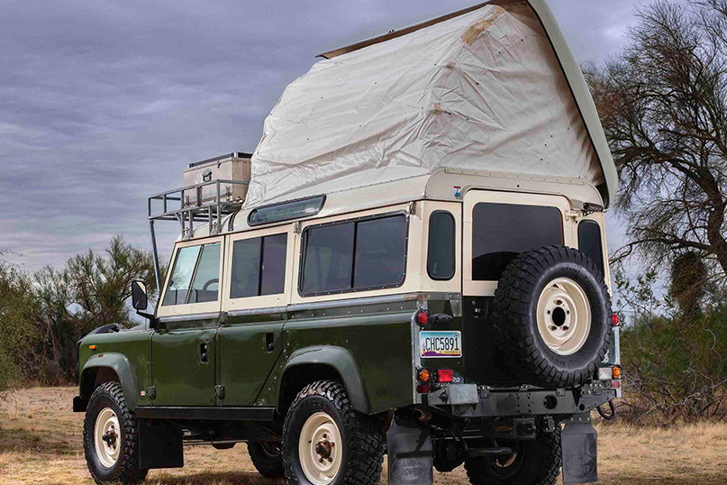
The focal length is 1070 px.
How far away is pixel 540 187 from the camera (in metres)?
8.89

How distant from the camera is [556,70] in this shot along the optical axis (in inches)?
372

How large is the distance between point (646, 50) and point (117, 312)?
20.3 metres

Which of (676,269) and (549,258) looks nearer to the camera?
(549,258)

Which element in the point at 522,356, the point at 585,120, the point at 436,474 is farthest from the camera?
the point at 436,474

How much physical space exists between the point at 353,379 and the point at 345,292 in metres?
0.76

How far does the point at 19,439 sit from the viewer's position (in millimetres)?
17622

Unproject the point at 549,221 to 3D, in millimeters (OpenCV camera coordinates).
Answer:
(1551, -176, 8893)

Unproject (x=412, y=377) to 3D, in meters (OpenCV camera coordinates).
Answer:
(0.35, 0.98, 7.75)

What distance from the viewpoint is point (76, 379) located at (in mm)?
33659

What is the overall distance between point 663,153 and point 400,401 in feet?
49.0

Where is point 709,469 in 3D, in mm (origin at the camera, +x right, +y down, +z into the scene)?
(3955, 2591, 12228)

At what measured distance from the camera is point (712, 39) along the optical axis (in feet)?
69.6

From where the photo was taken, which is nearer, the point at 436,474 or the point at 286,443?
the point at 286,443

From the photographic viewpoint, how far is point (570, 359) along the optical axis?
815 cm

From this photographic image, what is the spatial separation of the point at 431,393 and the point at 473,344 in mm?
602

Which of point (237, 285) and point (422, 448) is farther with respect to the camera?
point (237, 285)

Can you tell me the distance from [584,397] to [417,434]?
1.48 metres

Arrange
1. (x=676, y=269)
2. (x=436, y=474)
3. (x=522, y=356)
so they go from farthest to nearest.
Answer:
(x=676, y=269), (x=436, y=474), (x=522, y=356)

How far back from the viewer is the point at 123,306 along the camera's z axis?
35342 millimetres

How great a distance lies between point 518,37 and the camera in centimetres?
920

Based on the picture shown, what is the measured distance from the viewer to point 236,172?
1069 centimetres

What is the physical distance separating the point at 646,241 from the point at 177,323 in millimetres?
12755
